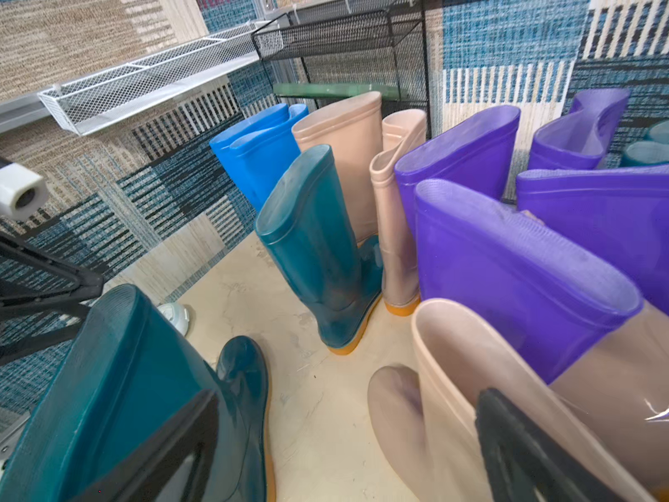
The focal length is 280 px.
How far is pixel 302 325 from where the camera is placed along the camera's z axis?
1.730ft

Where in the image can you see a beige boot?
[463,391]

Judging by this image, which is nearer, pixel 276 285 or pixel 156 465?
pixel 156 465

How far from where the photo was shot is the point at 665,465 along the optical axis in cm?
23.9

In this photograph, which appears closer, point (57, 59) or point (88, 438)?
point (88, 438)

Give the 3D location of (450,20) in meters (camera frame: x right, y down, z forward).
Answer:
(0.210, -0.387, 0.495)

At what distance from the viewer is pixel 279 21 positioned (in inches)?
25.32

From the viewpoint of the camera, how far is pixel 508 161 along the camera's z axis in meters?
0.329

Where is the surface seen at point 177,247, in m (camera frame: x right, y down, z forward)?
(-0.369, -0.009, 0.685)

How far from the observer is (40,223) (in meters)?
0.501

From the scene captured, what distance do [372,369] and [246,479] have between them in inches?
8.07

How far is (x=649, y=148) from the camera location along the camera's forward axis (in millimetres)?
218

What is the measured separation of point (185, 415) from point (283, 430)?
0.383 meters

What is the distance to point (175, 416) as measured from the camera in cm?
8.2

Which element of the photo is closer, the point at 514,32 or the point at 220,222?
the point at 514,32

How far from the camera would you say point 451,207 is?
0.231 m

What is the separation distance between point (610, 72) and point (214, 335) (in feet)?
2.605

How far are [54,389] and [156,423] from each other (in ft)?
0.210
